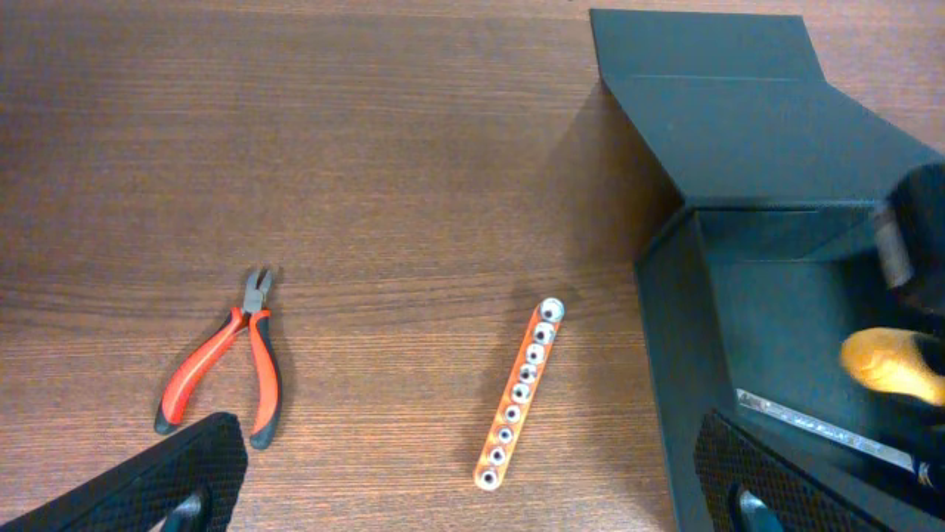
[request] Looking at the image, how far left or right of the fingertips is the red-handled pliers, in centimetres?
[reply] 14.1 cm to the left
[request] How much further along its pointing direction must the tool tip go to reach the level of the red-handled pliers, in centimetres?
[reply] 18.3 cm
